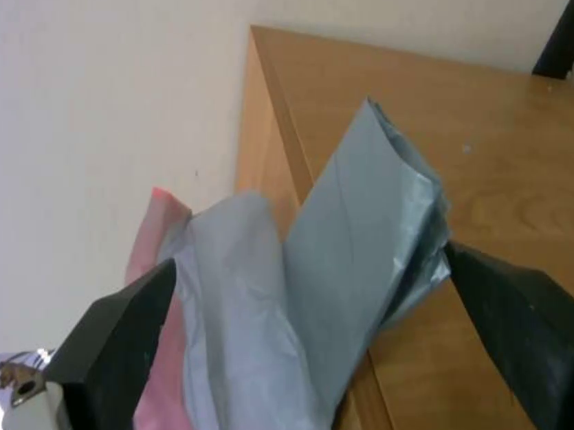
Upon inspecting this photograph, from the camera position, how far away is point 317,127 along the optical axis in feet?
0.83

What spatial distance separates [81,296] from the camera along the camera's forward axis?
484 millimetres

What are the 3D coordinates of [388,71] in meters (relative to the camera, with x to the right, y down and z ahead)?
(0.108, -0.114, 0.358)

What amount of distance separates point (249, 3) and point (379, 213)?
0.958ft

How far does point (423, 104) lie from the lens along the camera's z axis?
1.058 feet

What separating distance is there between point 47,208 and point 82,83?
138 millimetres

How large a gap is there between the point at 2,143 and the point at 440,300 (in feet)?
1.42

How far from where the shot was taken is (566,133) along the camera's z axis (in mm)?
357

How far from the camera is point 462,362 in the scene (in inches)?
5.77

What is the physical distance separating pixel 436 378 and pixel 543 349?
0.07 m

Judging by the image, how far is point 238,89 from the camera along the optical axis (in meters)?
0.39

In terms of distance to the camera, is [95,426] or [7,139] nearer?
[95,426]

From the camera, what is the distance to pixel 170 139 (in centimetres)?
39.7

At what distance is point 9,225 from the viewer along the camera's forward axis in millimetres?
400

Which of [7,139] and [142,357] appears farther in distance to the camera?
[7,139]

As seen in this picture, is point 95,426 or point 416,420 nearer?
point 95,426

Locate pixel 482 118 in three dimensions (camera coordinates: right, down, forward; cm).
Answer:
(19.6, -7.3, 33.6)

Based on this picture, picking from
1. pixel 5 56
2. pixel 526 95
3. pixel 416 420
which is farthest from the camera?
pixel 526 95

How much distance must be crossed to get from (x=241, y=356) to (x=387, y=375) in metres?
0.06

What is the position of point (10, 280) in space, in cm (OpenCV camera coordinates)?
(-37.2, 6.6, 44.0)

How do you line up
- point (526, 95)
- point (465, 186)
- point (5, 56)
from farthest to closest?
point (526, 95) → point (5, 56) → point (465, 186)

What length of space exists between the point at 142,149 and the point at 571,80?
0.59 meters

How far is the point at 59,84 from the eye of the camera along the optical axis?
33.7 cm
